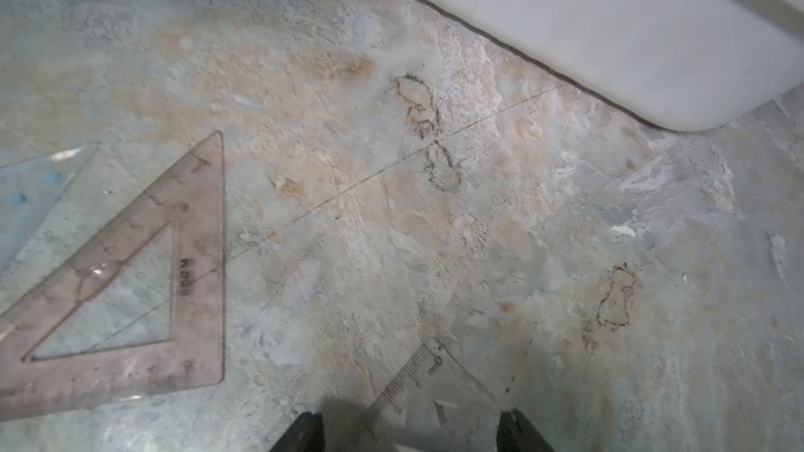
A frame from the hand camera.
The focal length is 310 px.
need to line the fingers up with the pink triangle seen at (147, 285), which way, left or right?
left
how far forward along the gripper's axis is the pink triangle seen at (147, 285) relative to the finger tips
2.2 cm
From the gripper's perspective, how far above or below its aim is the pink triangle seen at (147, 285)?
3.4 cm up
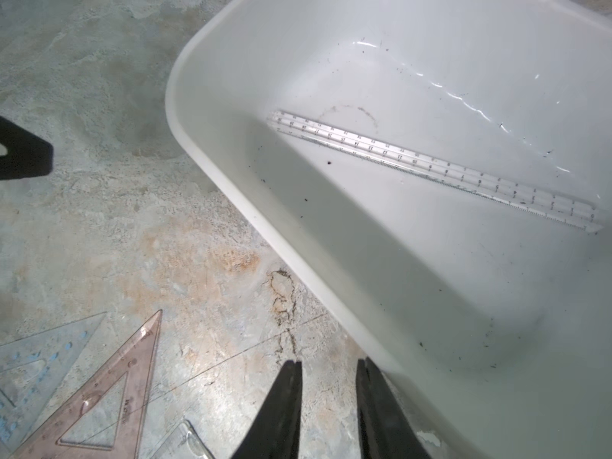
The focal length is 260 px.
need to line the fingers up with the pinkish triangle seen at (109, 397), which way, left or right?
left
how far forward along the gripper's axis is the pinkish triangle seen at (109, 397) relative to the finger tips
3.5 cm
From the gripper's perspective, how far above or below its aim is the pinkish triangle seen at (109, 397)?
7.2 cm down
